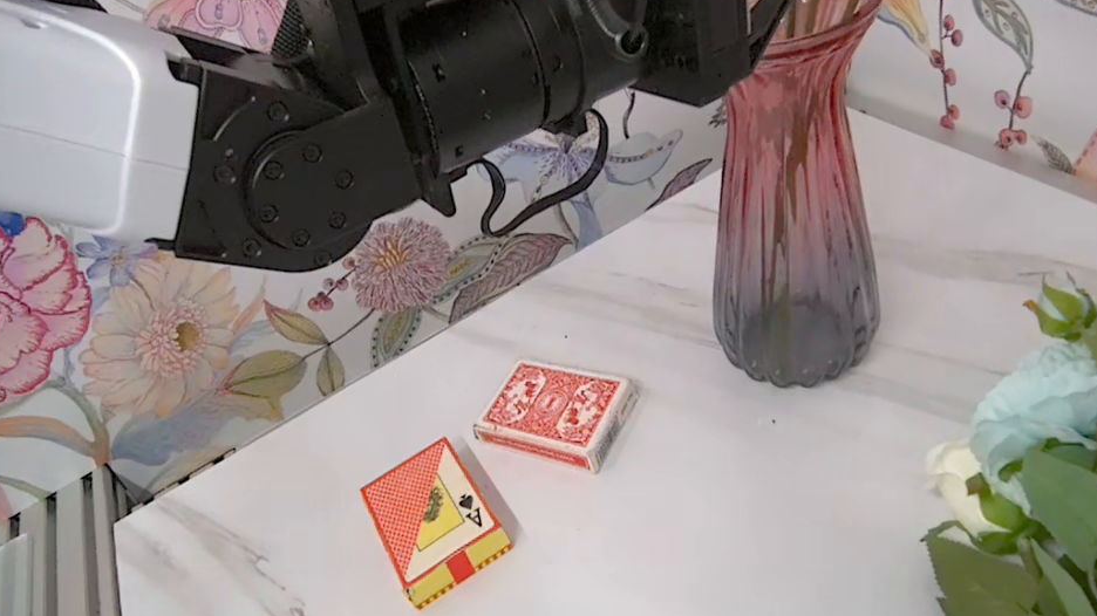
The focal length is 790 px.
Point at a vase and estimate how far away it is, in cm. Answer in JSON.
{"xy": [794, 271], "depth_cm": 45.3}
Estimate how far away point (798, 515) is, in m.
0.443
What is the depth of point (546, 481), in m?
0.509
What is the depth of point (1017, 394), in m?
0.353
